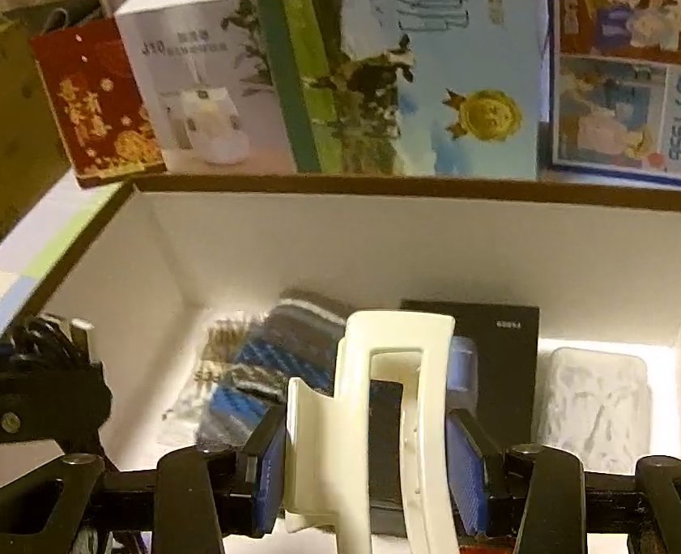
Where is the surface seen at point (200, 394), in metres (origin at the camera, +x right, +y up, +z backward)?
(-0.085, -0.070, -0.354)

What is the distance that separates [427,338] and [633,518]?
79 mm

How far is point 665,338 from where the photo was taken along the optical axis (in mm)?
324

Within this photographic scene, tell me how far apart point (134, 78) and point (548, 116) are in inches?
14.38

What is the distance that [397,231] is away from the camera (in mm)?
329

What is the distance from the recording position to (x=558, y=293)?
1.070ft

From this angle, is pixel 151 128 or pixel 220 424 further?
pixel 151 128

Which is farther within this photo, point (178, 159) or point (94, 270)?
point (178, 159)

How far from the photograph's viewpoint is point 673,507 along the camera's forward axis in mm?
70

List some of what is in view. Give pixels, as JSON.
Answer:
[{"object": "clear packet", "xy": [593, 402]}]

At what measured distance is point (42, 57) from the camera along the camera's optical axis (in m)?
0.50

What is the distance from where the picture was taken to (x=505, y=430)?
0.886 feet

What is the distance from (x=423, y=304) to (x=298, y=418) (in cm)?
21.0

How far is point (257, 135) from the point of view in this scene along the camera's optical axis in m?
0.50

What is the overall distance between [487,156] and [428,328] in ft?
1.10

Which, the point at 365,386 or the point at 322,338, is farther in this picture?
the point at 322,338

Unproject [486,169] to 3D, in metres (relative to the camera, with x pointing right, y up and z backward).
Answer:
(0.115, 0.086, -0.467)

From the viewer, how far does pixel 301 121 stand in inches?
18.93
